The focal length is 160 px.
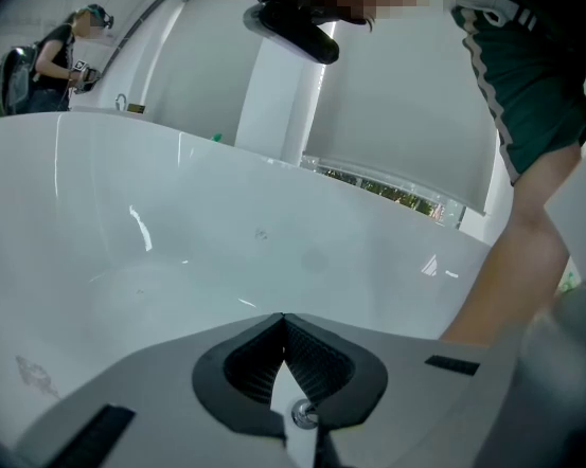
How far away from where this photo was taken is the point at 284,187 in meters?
0.380

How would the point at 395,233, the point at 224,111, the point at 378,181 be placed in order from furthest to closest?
the point at 224,111 > the point at 378,181 > the point at 395,233

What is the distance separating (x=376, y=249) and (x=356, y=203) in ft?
0.386

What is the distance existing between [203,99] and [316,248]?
3.253 feet

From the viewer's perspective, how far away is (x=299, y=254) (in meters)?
0.403

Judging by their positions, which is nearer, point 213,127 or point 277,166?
point 277,166

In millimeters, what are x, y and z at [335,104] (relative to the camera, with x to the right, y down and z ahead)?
(164, -485, 500)

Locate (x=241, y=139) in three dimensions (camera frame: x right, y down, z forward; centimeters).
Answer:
(-17.5, -33.0, 49.1)

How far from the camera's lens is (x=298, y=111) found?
0.460m

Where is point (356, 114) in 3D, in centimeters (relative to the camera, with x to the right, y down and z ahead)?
(23.4, -43.0, 48.6)

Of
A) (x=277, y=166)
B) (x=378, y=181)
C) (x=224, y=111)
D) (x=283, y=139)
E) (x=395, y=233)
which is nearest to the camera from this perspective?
(x=395, y=233)

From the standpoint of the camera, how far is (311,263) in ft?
1.308

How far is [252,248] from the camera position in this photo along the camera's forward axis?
1.404 feet

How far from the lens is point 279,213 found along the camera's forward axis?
15.68 inches

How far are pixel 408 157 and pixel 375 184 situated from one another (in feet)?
0.502

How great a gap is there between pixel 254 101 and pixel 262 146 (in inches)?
6.82

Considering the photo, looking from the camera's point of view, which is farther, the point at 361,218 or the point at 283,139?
the point at 283,139

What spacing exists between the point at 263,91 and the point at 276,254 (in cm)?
53.4

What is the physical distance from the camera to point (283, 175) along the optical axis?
374mm

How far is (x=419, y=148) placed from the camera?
0.444 meters

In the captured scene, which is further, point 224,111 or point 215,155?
point 224,111

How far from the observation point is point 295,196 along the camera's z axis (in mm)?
378

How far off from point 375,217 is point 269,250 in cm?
27.2
